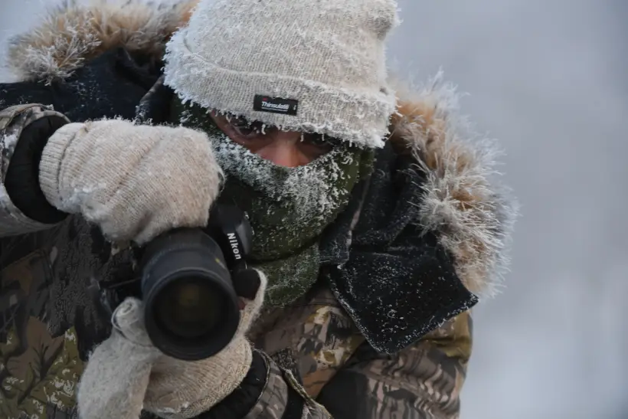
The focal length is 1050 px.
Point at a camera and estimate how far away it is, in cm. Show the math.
Pixel: (192, 285)
Edges: (154, 345), (243, 211)
Size in the image = √((243 - 154)² + (345 - 211)²) = 161 px
Physical size ≈ 13.4 cm
Distance = focal length · physical size / size in the image = 1050 · 13.4 / 161 = 87.4 cm
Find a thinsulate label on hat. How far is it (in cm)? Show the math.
Pixel: (275, 105)
Edges: (253, 102), (298, 107)
Size in the image = √((298 - 253)² + (107 - 102)²) = 45 px
Physical size ≈ 5.1 cm
Distance = focal length · physical size / size in the image = 1050 · 5.1 / 45 = 119.0 cm
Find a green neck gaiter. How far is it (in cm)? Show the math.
Pixel: (282, 203)
Edges: (176, 99), (317, 276)
Size in the image = √((317 - 176)² + (276 - 99)²) = 226 px
Physical size ≈ 26.1 cm
Distance = focal length · physical size / size in the image = 1050 · 26.1 / 226 = 121.3 cm
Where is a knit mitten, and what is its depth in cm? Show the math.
Pixel: (131, 176)
Edges: (40, 167), (218, 187)
Size in the image = √((218 - 40)² + (187 - 167)²) = 179 px
Physical size ≈ 15.7 cm
Distance = focal length · physical size / size in the image = 1050 · 15.7 / 179 = 92.1 cm
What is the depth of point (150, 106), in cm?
122.6
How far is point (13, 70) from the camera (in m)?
1.273
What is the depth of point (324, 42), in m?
1.190
